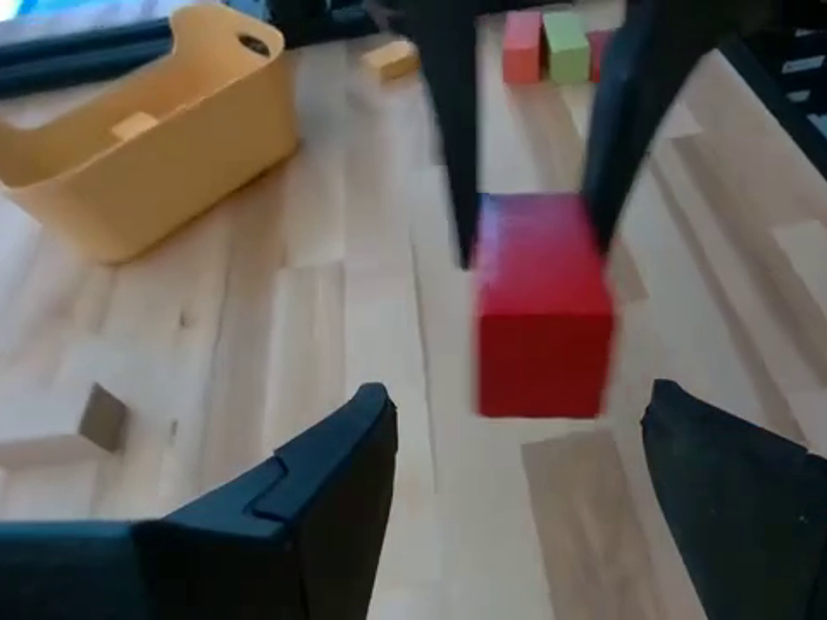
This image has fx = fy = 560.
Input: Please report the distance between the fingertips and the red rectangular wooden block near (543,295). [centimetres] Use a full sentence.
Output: The distance from the fingertips to the red rectangular wooden block near (543,295) is 2.4 centimetres.
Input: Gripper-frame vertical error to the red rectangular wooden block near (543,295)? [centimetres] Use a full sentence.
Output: In the gripper frame, the vertical correction needed to align with the red rectangular wooden block near (543,295) is 2.0 centimetres up.
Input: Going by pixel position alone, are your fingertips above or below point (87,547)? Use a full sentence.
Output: The fingertips appear above point (87,547) in the photo.
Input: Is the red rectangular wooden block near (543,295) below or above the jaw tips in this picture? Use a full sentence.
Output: In the picture, the red rectangular wooden block near (543,295) is above the jaw tips.
